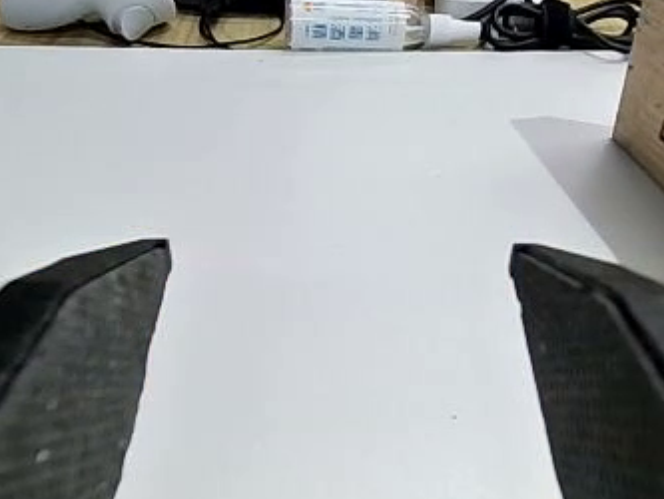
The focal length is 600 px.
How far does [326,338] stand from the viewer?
9.37 inches

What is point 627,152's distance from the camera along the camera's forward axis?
1.109 ft

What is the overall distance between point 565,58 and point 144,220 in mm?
308

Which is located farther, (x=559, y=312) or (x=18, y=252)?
(x=18, y=252)

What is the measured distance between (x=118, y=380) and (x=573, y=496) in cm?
6.1

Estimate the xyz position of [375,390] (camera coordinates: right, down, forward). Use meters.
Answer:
(0.016, 0.051, 0.220)

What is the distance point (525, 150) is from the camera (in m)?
0.340

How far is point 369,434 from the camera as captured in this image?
0.207 meters

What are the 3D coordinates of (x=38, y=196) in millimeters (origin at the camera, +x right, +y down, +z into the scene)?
(-148, -27, 308)

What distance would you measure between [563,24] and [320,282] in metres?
0.289

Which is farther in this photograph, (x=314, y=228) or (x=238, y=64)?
(x=238, y=64)

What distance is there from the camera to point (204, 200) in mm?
306

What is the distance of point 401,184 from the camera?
1.041 ft

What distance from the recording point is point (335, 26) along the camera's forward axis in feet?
1.346

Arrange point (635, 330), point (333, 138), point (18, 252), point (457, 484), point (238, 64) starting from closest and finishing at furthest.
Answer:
point (635, 330), point (457, 484), point (18, 252), point (333, 138), point (238, 64)

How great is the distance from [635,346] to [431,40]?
39.9 centimetres

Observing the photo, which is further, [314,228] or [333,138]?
[333,138]

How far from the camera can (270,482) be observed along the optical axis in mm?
196

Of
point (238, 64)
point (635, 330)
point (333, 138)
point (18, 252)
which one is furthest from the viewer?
point (238, 64)

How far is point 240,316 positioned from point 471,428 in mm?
100

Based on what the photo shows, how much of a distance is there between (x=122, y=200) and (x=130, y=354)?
23.7 cm

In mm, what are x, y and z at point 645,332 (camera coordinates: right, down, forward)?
(33, 9, 63)

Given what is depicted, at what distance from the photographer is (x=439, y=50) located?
1.399 feet
